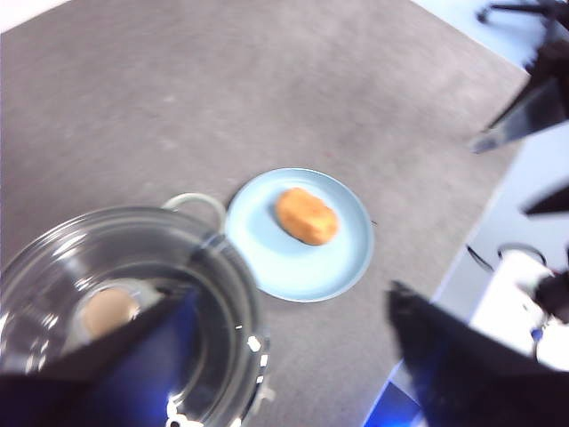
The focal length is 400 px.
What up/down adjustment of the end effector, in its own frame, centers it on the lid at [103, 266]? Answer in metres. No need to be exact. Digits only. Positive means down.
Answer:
0.12
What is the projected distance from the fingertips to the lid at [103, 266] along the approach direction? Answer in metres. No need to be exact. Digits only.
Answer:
0.25
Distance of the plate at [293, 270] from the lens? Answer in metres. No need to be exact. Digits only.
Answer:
0.55
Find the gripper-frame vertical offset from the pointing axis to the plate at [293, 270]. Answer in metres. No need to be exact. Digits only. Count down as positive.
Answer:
0.19
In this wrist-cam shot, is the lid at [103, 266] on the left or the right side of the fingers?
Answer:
left
